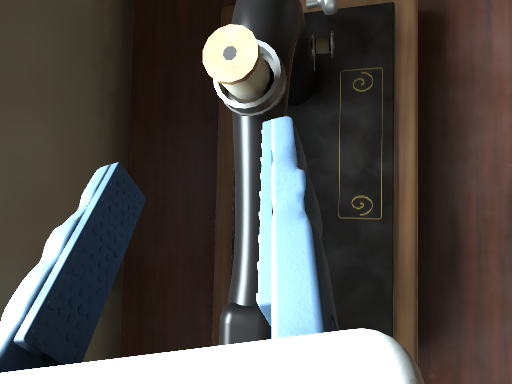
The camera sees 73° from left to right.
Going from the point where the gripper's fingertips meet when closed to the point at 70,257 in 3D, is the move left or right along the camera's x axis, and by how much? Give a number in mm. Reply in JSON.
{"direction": "left", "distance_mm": 63}

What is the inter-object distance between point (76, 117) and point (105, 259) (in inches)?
17.31

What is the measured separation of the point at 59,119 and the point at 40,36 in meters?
0.102

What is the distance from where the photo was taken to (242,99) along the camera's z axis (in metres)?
0.223

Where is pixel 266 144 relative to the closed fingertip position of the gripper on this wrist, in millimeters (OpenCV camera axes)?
(-2, 2, -19)

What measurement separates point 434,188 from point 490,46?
0.177m

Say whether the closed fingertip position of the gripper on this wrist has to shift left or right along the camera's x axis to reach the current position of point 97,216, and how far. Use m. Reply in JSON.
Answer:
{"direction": "left", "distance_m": 0.061}

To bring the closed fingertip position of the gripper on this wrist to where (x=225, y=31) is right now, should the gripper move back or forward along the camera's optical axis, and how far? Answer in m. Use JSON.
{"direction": "forward", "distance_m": 0.052}

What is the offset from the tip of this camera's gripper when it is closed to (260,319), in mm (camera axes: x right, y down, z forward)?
(-2, 98, 80)

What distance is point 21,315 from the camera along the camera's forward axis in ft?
0.305

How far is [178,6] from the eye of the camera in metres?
0.511

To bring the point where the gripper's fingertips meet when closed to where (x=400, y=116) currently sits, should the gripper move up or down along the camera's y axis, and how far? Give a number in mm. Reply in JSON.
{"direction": "up", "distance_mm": 63}

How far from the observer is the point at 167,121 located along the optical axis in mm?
506

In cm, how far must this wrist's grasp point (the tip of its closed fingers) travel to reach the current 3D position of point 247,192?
10.0

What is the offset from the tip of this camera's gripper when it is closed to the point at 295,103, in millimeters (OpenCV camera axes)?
(39, -81, 255)

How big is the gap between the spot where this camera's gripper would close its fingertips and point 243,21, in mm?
140

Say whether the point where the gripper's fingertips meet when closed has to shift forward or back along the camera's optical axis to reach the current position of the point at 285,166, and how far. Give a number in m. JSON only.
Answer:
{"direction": "back", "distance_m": 0.032}

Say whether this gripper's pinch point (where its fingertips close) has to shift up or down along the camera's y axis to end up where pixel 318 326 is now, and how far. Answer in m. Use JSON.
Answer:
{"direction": "down", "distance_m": 0.043}

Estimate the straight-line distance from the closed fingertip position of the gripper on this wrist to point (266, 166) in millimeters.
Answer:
30

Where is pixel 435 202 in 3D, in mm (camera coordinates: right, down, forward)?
(212, 12, 410)
